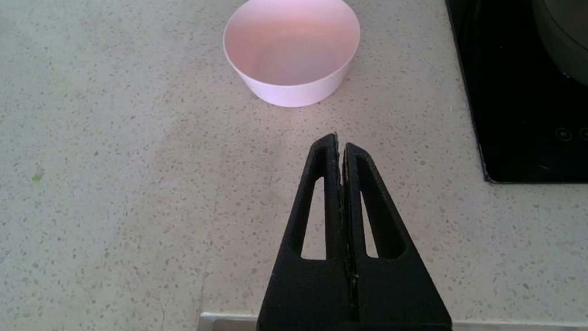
Q: The empty pink bowl near (291, 40) — depth?
Options: 26.6 inches | 48.7 inches | 14.5 inches | 89.2 inches
A: 14.5 inches
Q: What's the distance from my viewpoint to the black induction plate near (533, 97)?
Options: 12.7 inches | 19.8 inches | 8.1 inches
A: 12.7 inches
Q: what is distance of point (94, 236) to the camera
Options: 40.4 inches | 6.2 inches | 21.7 inches | 11.6 inches
A: 11.6 inches
Q: What's the camera's distance to point (188, 205)?
Options: 7.1 inches | 11.9 inches
A: 11.9 inches
Q: If I drew a straight line from the black induction plate near (533, 97) to the empty pink bowl near (291, 40), how long would it be?
Options: 17.9 inches | 9.0 inches
A: 9.0 inches
Q: Depth reading at point (439, 54)?
Options: 14.2 inches | 30.6 inches | 65.8 inches
A: 14.2 inches
Q: Give the depth of point (41, 68) relative to the camera.
Options: 22.1 inches | 46.3 inches | 32.0 inches | 15.2 inches
A: 15.2 inches
Q: 20 inches — is point (380, 126) closer than that to the camera?
Options: No | Yes
A: Yes
